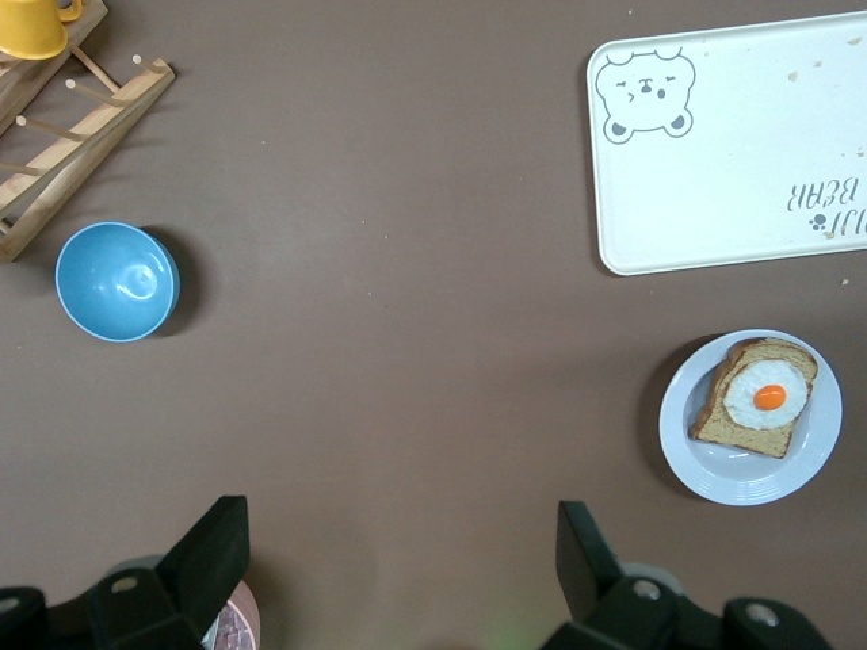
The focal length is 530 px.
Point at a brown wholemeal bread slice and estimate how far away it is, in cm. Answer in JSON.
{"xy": [714, 425], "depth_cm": 63.1}
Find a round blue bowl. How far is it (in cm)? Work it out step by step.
Pixel: (115, 274)
Opposite edges: (71, 237), (159, 325)
Size in the image = sqrt((159 - 71)^2 + (325 - 237)^2) = 124 px
True size ≈ 13.5 cm
Distance from the camera = focal length * true size / size in the image = 530 * 13.5 / 124 = 57.7 cm
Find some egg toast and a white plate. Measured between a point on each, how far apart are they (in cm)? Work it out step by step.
Egg toast: at (756, 432), depth ≈ 62.7 cm
White plate: at (729, 474), depth ≈ 64.7 cm
Offset across the image ≈ 6.0 cm
Depth offset = 64.7 - 62.7 = 2.0 cm
Total distance = sqrt(offset across the image^2 + depth offset^2) = sqrt(6.0^2 + 2.0^2) = 6.3 cm
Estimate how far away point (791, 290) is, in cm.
64.1
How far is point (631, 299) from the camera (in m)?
0.643
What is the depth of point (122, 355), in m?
0.655
